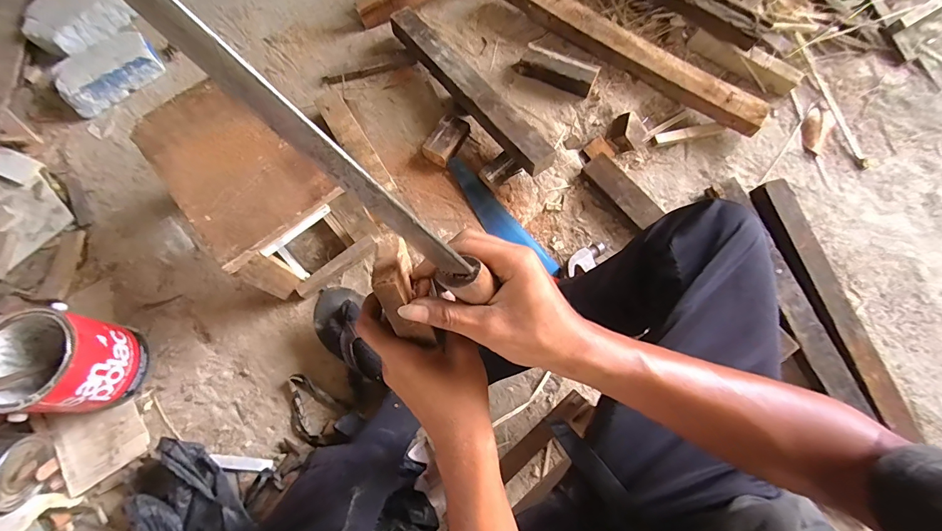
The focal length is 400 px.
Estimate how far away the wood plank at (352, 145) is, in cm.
80.9
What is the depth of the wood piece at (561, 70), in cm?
92.8
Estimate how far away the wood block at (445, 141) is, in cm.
86.0
